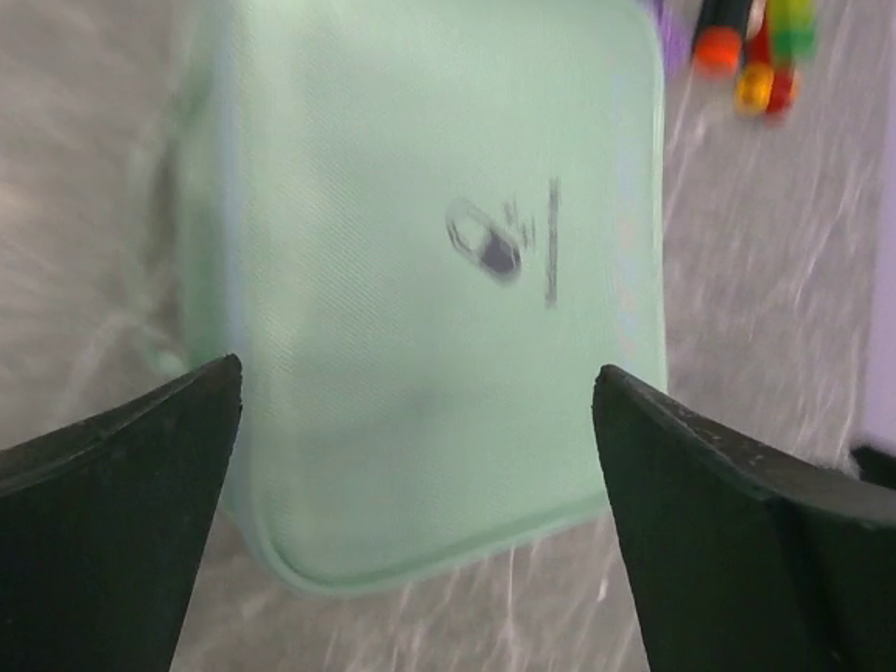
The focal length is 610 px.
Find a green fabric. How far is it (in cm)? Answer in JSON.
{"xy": [419, 232], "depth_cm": 22.9}
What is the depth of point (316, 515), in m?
0.207
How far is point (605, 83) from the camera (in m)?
0.287
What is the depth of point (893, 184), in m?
0.723
